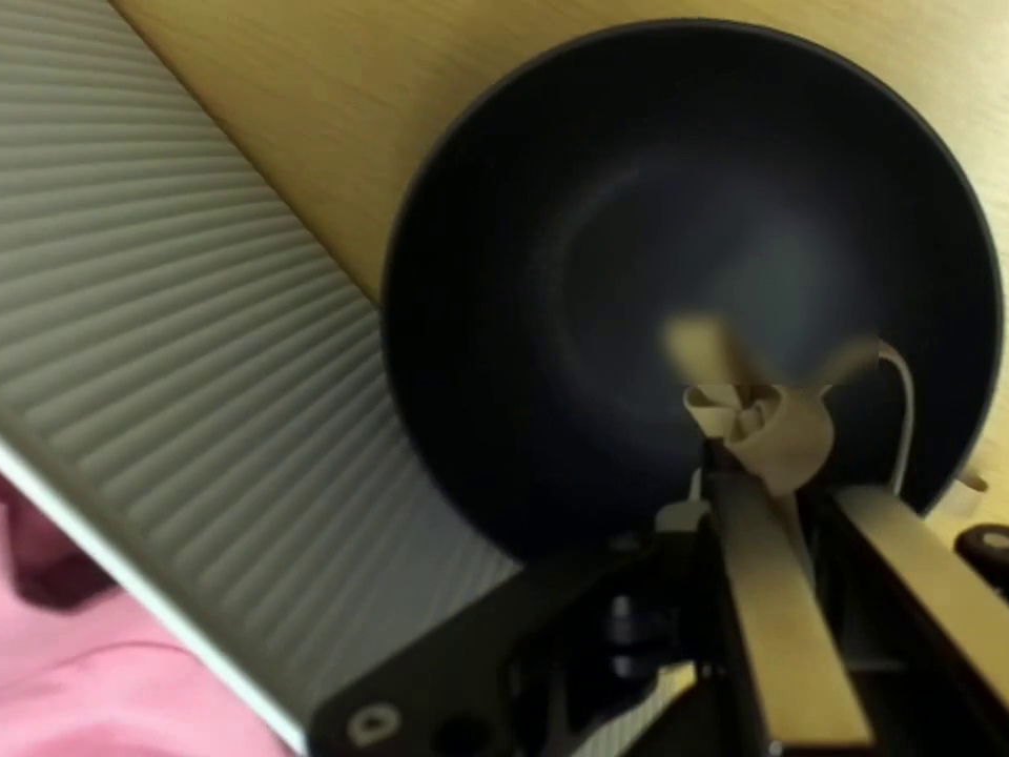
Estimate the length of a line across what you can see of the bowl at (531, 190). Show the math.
True span: about 16.7 cm
Opposite edges: (383, 321), (991, 240)
Apparent span = sqrt((991 - 383)^2 + (321 - 240)^2) = 613 px
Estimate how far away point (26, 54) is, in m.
0.212
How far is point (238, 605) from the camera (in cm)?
16.4
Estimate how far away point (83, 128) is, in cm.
21.4
